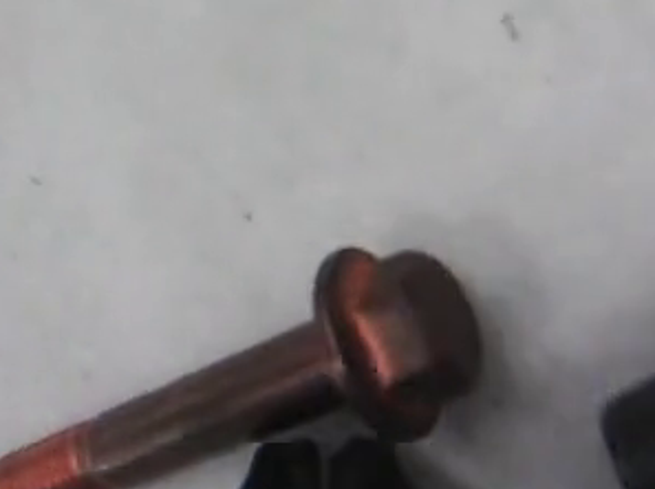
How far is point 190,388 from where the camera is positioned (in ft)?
0.374

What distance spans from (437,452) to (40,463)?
0.145 feet

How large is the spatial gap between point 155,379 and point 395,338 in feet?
0.135

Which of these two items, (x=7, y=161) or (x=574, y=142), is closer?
(x=574, y=142)

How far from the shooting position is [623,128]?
10.9 cm

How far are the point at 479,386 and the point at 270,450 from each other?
2.7cm

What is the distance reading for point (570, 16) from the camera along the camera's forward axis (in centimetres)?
10.9

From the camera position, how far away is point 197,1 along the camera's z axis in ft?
0.398

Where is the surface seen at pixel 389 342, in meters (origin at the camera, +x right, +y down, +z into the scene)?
(0.006, 0.009, 0.101)

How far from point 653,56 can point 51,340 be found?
7.9 centimetres

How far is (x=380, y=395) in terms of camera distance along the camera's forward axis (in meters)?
0.102

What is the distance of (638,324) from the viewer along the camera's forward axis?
11.2cm

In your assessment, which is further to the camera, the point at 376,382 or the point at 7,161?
the point at 7,161

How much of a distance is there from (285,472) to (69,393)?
4.6 cm

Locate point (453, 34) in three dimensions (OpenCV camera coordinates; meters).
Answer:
(0.013, -0.022, 0.113)

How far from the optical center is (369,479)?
0.098 metres

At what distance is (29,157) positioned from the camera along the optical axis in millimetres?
132

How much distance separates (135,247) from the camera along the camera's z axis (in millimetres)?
129

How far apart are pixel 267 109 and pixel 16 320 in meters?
0.044

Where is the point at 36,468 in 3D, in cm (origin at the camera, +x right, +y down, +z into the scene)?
(-3.3, 2.5, 12.3)
